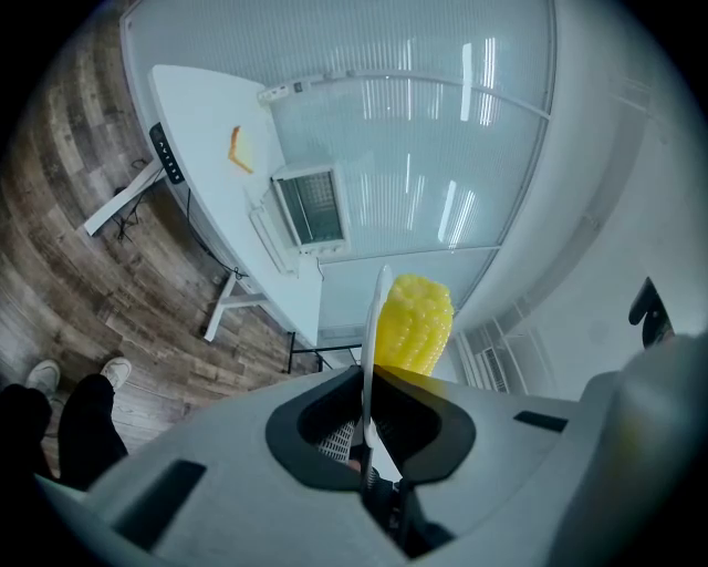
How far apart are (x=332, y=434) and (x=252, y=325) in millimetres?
1647

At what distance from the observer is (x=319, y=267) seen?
125.6 cm

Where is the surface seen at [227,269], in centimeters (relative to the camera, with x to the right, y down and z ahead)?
(-102.9, -11.4, 110.3)

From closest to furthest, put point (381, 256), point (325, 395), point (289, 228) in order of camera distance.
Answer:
1. point (325, 395)
2. point (289, 228)
3. point (381, 256)

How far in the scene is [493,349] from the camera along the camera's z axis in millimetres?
2617

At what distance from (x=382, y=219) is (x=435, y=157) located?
490 millimetres

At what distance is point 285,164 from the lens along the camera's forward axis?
0.71 metres

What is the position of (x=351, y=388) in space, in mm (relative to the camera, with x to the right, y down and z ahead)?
(-4, 59, 85)

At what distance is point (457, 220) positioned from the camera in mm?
1068

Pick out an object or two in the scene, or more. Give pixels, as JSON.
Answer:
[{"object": "frosted glass wall", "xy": [444, 145]}]

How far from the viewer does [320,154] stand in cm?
71.4

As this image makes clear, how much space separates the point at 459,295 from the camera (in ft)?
6.09

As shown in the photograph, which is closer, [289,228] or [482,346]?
[289,228]

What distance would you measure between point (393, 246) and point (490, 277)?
4.426ft

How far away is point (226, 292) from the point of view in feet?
3.29

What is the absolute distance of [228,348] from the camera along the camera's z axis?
103.3cm

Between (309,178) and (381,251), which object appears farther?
(381,251)

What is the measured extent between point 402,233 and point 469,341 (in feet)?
10.44
